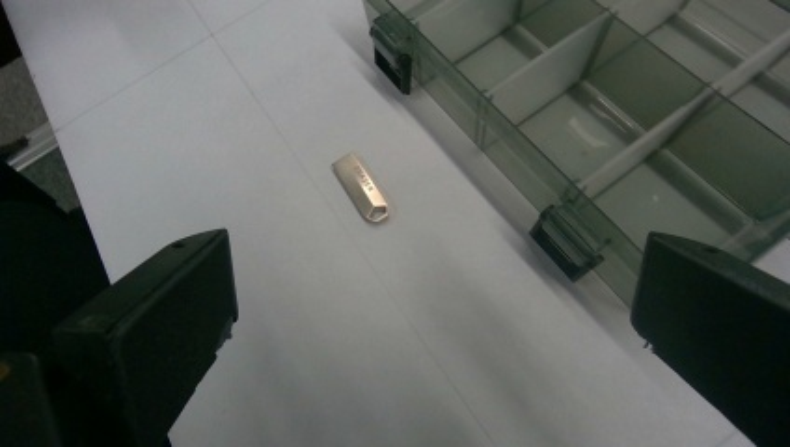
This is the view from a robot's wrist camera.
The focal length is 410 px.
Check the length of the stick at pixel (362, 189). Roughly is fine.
4 centimeters
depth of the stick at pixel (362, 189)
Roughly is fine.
19 centimeters
